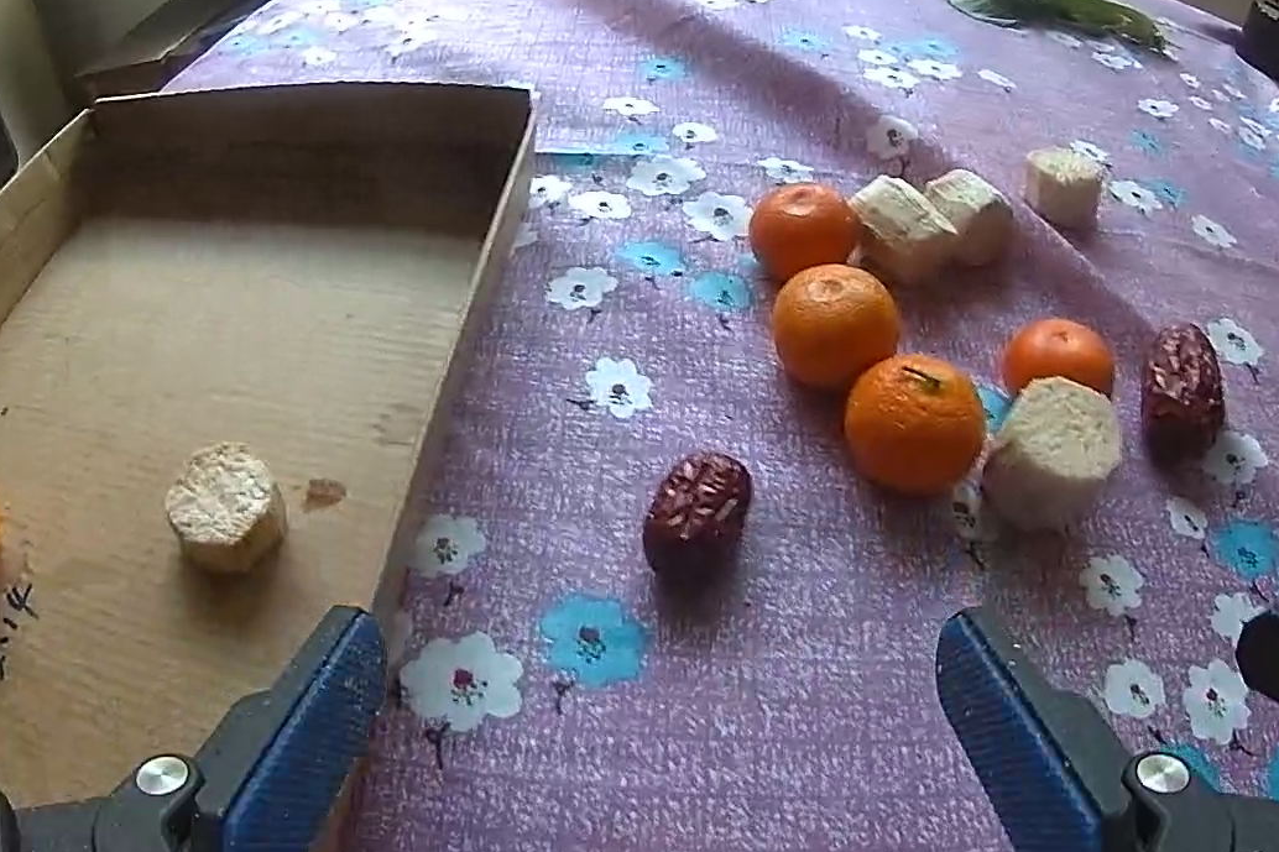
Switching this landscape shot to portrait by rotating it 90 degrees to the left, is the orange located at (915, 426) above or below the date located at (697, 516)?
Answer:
Above.
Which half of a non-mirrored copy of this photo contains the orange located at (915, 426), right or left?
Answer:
Right.
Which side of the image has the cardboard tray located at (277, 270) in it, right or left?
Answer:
Left.
